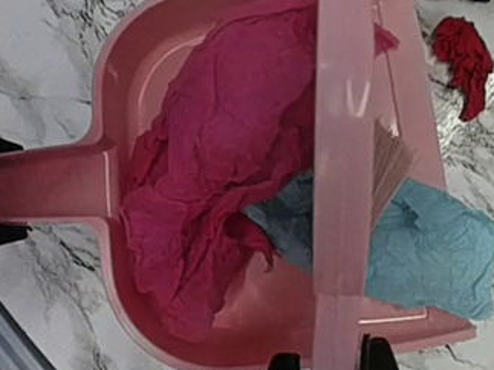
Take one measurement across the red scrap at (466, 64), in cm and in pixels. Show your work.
Actual size ≈ 5.6 cm
Edges: (447, 19), (484, 108)
Size in the image = √((484 - 447)² + (108 - 19)²) = 96 px
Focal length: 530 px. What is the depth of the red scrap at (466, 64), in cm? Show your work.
Depth = focal length × actual size / size in the image = 530 × 5.6 / 96 = 30.9 cm
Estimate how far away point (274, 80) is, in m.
0.158
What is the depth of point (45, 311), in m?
0.304
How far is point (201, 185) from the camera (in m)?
0.154
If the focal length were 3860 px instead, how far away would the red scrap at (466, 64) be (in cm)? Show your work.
Depth = focal length × actual size / size in the image = 3860 × 5.6 / 96 = 225.2 cm
